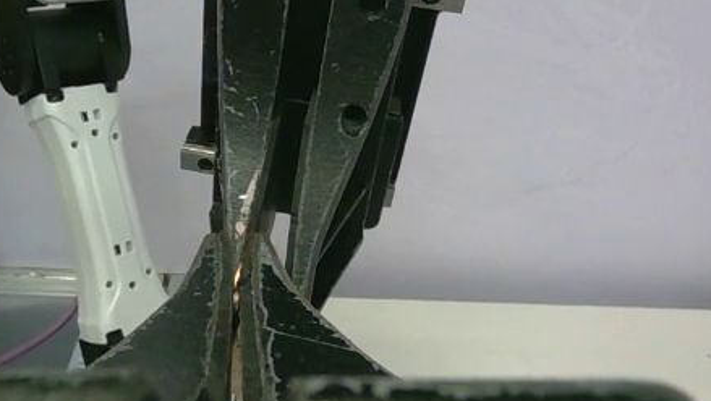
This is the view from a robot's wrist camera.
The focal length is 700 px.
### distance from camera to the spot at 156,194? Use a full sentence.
The distance between the lens and the spot at 156,194 is 83.4 cm.

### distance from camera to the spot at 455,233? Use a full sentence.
The distance between the lens and the spot at 455,233 is 91.8 cm.

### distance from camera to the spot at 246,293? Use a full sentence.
The distance between the lens and the spot at 246,293 is 10.6 cm.

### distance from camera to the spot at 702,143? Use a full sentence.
The distance between the lens and the spot at 702,143 is 90.7 cm.

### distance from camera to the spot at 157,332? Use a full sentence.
The distance between the lens and the spot at 157,332 is 8.9 cm.

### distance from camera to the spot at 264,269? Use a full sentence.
The distance between the lens and the spot at 264,269 is 11.7 cm.

